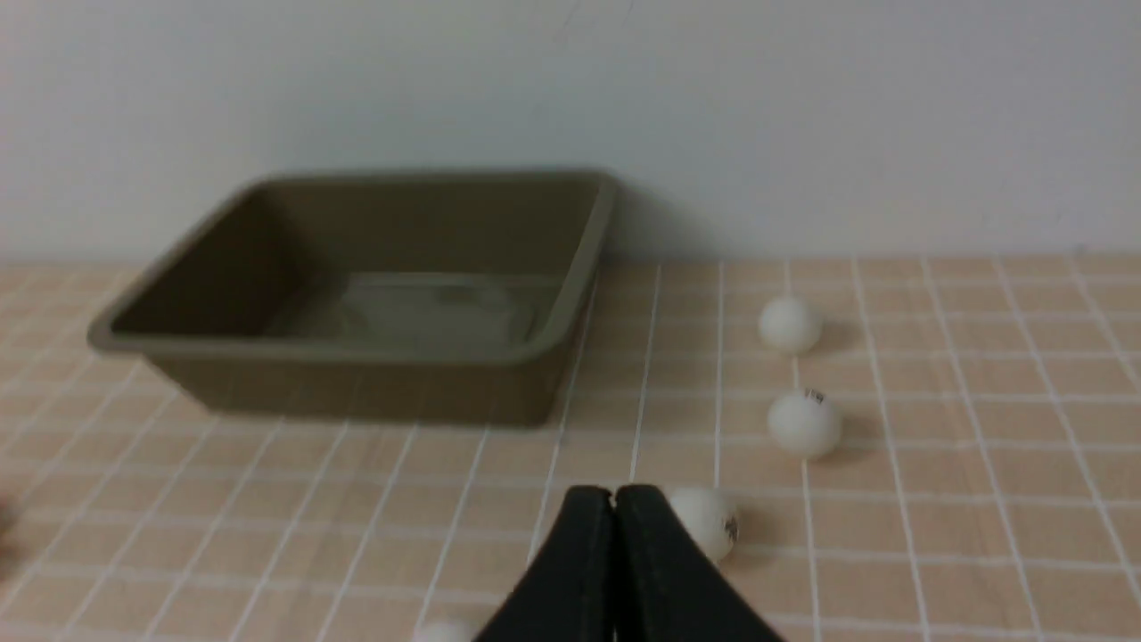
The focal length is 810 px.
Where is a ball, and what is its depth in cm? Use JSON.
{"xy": [709, 521], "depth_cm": 38.6}
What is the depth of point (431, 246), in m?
0.635
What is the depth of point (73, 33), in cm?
60.3
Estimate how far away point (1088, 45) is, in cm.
48.7
